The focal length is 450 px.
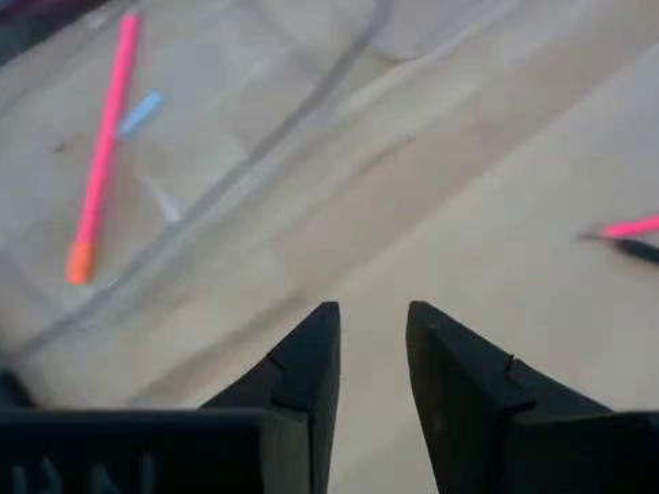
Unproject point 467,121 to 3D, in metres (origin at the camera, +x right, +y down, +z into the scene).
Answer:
(0.095, -0.086, 0.306)

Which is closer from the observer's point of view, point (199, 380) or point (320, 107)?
point (199, 380)

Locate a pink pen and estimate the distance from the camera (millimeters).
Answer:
(102, 137), 286 millimeters

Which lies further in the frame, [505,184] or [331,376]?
[505,184]

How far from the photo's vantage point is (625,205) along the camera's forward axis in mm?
306

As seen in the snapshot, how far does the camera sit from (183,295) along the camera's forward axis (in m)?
0.28

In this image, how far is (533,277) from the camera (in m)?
0.30

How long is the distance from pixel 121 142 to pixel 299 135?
0.377ft

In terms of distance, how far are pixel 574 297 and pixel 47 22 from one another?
394 millimetres

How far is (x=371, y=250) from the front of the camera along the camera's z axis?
0.29m

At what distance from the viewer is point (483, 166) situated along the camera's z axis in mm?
303

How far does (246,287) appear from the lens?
0.925 feet

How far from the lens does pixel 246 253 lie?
0.28 m

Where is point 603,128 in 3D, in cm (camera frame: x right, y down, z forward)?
(19.4, -8.4, 31.2)

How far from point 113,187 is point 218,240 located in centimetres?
7.5

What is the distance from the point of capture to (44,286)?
273 mm

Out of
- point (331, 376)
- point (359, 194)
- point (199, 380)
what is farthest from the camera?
point (359, 194)

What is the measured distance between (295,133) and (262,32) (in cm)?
7.5
